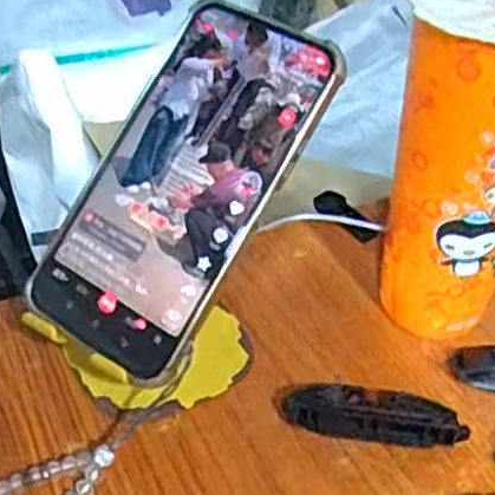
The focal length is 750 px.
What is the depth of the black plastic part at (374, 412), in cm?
35.3
